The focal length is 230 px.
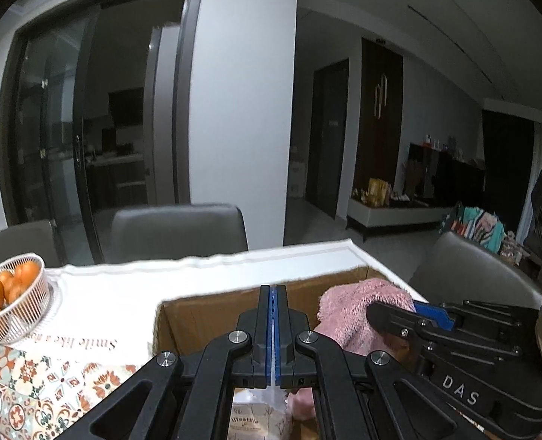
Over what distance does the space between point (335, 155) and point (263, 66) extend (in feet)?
6.228

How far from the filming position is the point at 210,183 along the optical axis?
1274 millimetres

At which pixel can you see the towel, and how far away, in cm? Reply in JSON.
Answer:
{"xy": [354, 308], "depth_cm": 15.6}

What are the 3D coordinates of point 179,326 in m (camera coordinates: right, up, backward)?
(-0.086, -0.099, -0.189)

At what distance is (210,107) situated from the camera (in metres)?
1.116

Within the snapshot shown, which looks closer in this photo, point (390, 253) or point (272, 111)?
point (272, 111)

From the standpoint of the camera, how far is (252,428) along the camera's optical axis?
0.520ft

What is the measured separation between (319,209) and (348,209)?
0.777 m

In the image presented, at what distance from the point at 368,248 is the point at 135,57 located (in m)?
3.856

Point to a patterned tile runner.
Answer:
(31, 383)

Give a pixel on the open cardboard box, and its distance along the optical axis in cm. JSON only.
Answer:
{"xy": [200, 316], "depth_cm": 19.2}

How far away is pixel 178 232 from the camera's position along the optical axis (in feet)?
1.779

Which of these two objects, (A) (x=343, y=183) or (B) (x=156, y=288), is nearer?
(B) (x=156, y=288)

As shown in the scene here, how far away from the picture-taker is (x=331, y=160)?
2.906 m

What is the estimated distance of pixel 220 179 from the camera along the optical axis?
128.3cm

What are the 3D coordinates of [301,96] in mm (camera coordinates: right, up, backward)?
(471, 1958, -3245)

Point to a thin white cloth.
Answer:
(273,392)

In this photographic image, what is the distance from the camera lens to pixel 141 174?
274.2 cm

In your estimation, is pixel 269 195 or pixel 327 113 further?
pixel 327 113

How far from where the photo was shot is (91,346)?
0.244 metres

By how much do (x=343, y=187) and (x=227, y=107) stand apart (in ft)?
6.178
